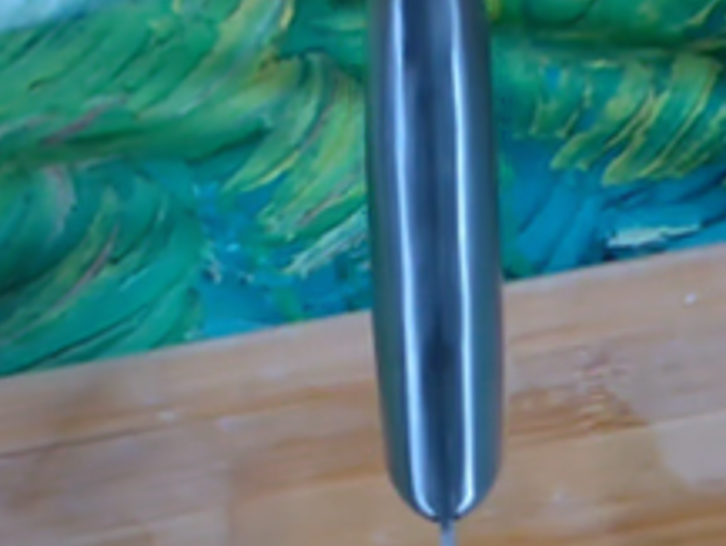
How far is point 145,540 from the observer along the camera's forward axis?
338 mm

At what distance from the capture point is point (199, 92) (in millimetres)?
366

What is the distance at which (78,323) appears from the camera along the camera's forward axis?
0.362 meters

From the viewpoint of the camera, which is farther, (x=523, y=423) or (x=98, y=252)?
(x=98, y=252)

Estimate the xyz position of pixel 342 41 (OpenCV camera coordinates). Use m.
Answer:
(-0.005, -0.055, 0.362)

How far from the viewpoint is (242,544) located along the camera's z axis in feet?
1.105

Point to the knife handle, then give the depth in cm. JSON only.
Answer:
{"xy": [436, 209], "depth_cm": 16.8}

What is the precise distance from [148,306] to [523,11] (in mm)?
114

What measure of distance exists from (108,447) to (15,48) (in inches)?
3.94

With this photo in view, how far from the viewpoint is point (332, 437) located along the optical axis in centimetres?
34.0

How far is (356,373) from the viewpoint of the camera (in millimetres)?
342

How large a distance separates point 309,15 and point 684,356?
12.0 centimetres

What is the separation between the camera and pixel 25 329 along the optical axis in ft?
1.184

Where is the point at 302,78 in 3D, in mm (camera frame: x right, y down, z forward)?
(-14, -46, 364)

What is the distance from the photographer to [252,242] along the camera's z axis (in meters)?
0.363

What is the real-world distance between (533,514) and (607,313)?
0.049 meters
